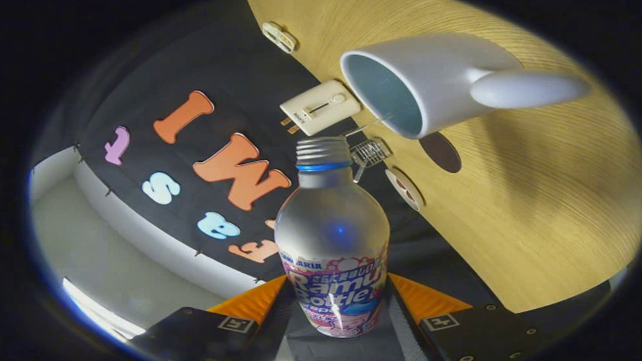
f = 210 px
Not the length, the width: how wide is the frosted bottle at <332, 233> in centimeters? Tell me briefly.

Probably around 6.1 centimetres.

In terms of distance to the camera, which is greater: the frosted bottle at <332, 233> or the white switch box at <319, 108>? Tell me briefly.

The white switch box is the more distant one.

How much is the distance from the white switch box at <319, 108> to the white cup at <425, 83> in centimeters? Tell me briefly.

The distance is about 42.0 centimetres.

